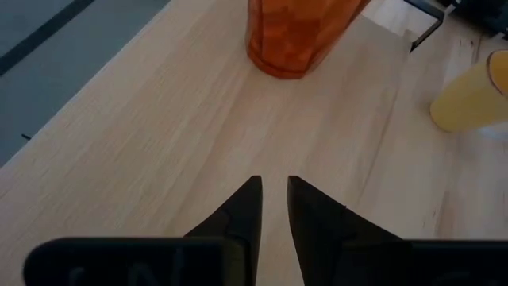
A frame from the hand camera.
(1) If the orange mug at (295, 27) drifted to the right in the image, would it gain clearance from the small cup at (470, 106)?
A: no
B: yes
Solution: A
(2) Would turning the camera left reduce the error in centring the small cup at (470, 106)?
A: yes
B: no
Solution: B
